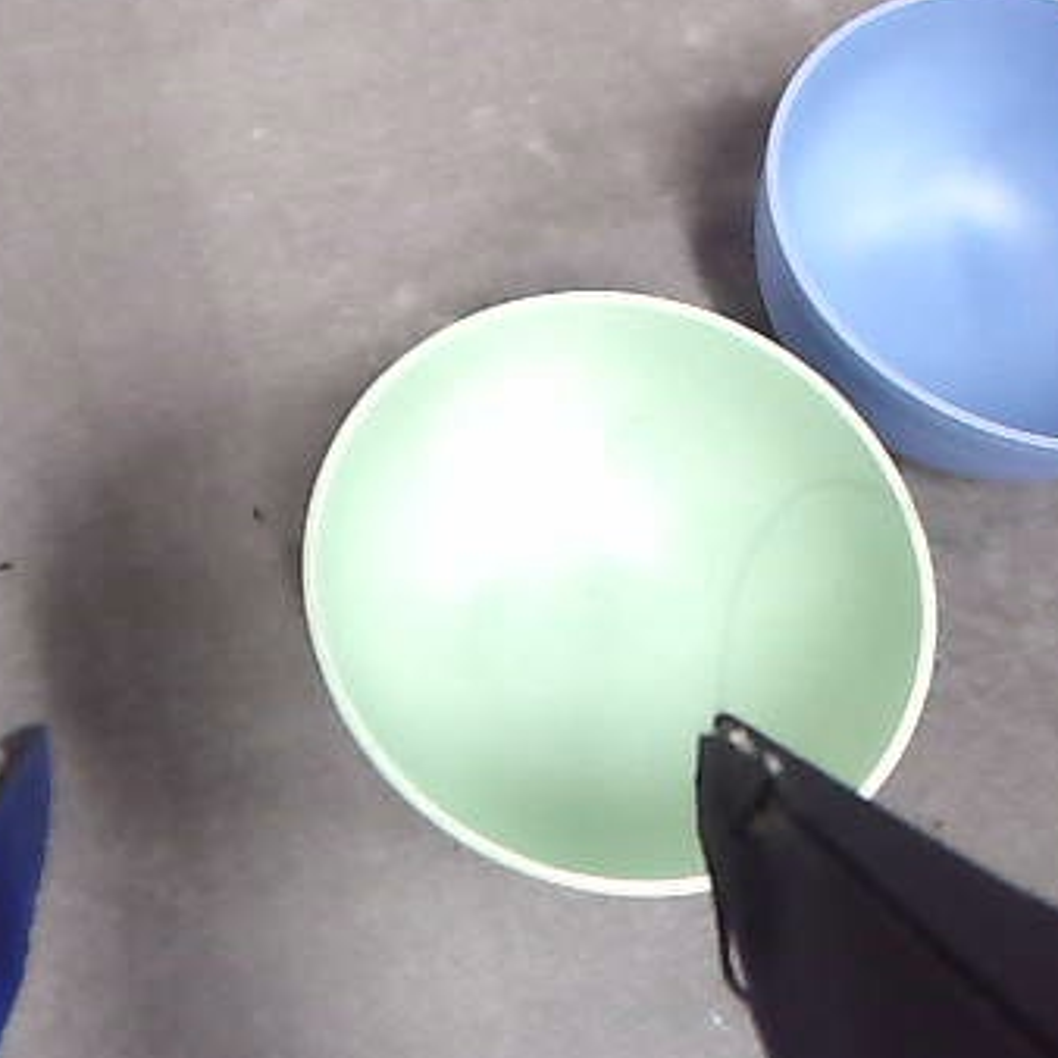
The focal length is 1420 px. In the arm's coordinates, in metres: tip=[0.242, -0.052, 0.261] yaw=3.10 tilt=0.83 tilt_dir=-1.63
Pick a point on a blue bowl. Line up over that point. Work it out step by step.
Blue bowl: at (1037, 230)
Going straight down, the gripper lands at: (358, 1049)
Gap right in the image ≈ 0.214 m
Gap up in the image ≈ 0.240 m
Image right, in the arm's axes = (cos(yaw), sin(yaw)) = (cos(3.10), sin(3.10)) = (-0.999, 0.042)
Image up, in the arm's axes = (-sin(yaw), cos(yaw)) = (-0.042, -0.999)
Move = gap right * image right + gap up * image up = 0.214 * (-0.999, 0.042) + 0.240 * (-0.042, -0.999) = (-0.224, -0.231) m
New position = tip + move = (0.242, -0.052) + (-0.224, -0.231) = (0.018, -0.283) m
Length of the move = sqrt((-0.224)^2 + (-0.231)^2) = 0.322 m
Lined up before moving (within 0.02 m)? 0.322 >= 0.02, so no
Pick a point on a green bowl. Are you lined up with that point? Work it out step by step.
Green bowl: at (599, 524)
Going straight down, the gripper lands at: (358, 1049)
Gap right in the image ≈ 0.069 m
Gap up in the image ≈ 0.140 m
Image right, in the arm's axes = (cos(yaw), sin(yaw)) = (cos(3.10), sin(3.10)) = (-0.999, 0.042)
Image up, in the arm's axes = (-sin(yaw), cos(yaw)) = (-0.042, -0.999)
Move = gap right * image right + gap up * image up = 0.069 * (-0.999, 0.042) + 0.140 * (-0.042, -0.999) = (-0.075, -0.137) m
New position = tip + move = (0.242, -0.052) + (-0.075, -0.137) = (0.167, -0.189) m
Length of the move = sqrt((-0.075)^2 + (-0.137)^2) = 0.156 m
Lined up (within 0.02 m)? 0.156 >= 0.02, so no
